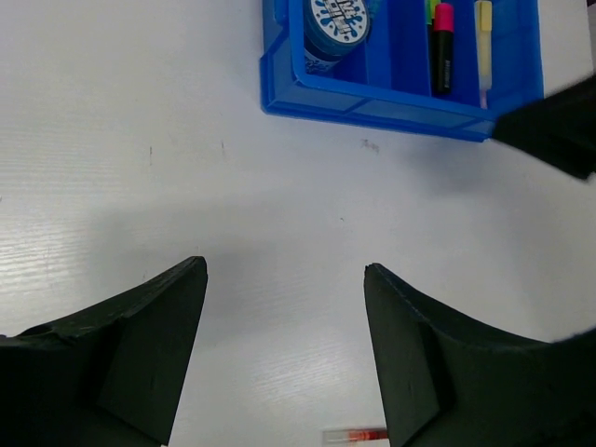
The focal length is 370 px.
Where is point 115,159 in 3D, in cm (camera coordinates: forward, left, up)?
(29.8, 15.0, 5.5)

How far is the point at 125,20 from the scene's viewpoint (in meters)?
0.31

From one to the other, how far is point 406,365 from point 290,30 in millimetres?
275

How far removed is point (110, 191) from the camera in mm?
296

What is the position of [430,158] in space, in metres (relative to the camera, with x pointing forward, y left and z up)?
(0.467, -0.170, 0.087)

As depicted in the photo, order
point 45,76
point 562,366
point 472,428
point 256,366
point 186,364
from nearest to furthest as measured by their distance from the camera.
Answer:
point 562,366, point 472,428, point 186,364, point 45,76, point 256,366

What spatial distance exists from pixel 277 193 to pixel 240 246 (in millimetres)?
65

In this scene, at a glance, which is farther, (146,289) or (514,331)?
(514,331)

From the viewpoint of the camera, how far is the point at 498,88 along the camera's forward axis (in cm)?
48.4

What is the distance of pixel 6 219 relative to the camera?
0.26 m

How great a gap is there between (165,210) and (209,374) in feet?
0.49

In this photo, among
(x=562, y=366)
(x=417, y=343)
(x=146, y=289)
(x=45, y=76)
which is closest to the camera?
(x=562, y=366)

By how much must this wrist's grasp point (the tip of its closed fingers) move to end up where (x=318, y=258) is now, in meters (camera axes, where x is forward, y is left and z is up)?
(0.233, -0.028, -0.016)

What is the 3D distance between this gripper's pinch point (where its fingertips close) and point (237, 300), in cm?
20.4

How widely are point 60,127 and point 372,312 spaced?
0.923ft

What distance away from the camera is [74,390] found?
0.06 metres

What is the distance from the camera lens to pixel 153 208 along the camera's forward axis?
310 mm

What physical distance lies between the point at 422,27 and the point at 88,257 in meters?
0.40

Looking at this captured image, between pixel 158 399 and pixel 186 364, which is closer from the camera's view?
pixel 158 399

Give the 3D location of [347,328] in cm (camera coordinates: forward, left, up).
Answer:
(39.5, -5.4, -11.0)

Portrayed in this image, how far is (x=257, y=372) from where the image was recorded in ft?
1.13

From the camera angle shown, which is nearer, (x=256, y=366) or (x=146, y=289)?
(x=146, y=289)

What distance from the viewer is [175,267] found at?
13.1 centimetres

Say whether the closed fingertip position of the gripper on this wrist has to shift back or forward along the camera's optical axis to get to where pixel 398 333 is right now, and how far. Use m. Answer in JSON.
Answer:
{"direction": "back", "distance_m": 0.051}

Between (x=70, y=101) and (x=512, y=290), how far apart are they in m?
0.58

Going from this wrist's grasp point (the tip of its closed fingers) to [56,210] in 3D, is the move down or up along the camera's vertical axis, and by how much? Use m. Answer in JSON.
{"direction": "up", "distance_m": 0.029}

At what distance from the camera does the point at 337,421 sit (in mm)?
384
